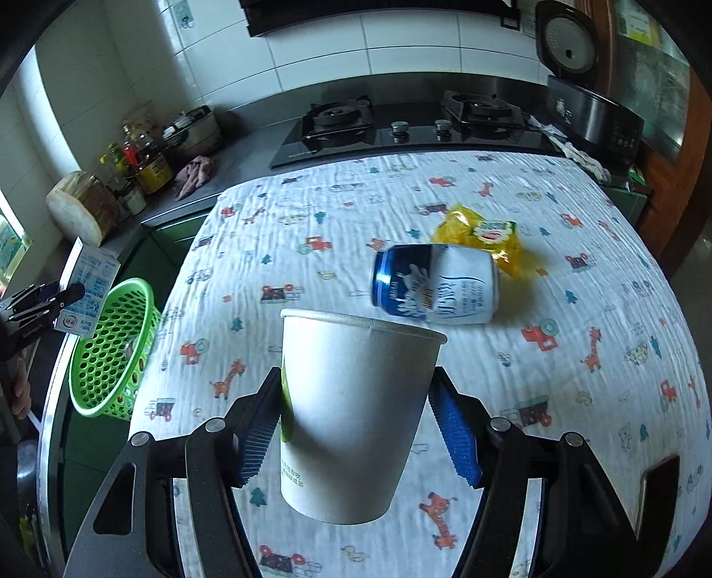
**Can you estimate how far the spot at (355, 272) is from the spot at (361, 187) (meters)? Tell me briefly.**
approx 0.186 metres

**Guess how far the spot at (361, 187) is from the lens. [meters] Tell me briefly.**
Roughly 0.413 metres.

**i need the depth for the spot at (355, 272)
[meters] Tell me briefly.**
0.305 metres from the camera.

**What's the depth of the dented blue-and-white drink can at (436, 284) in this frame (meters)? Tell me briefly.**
0.223 metres from the camera.

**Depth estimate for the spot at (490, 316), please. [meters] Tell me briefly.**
The spot at (490, 316) sits about 0.211 metres away.

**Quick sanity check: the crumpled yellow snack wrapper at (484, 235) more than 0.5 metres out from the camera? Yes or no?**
no

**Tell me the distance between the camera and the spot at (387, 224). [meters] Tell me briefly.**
Maybe 0.346 metres.

